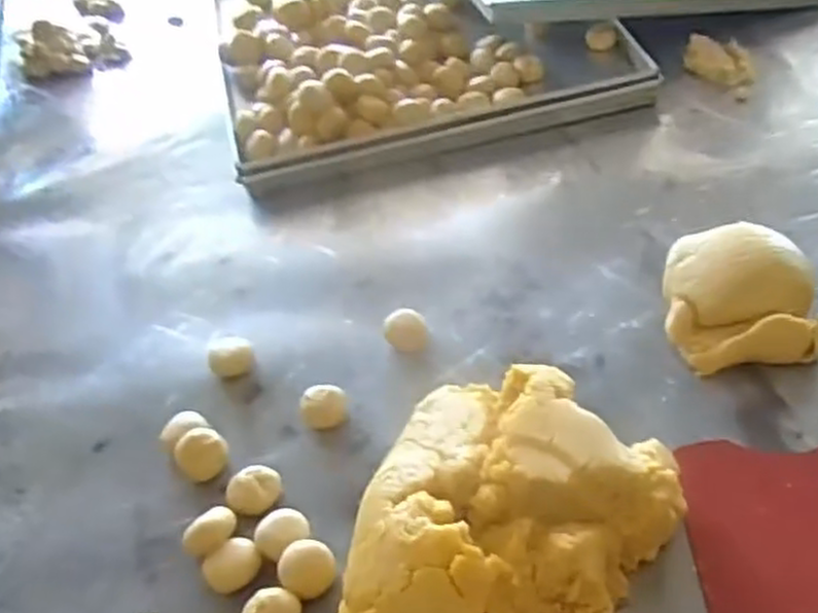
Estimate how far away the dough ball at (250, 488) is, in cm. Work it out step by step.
Edges: (225, 491), (283, 491)
Actual size ≈ 4.5 cm
Size in pixels = 283 - 225 = 58 px
Focal length ≈ 770 px
Distance from the camera = focal length * actual size / size in pixels = 770 * 4.5 / 58 = 59.7 cm
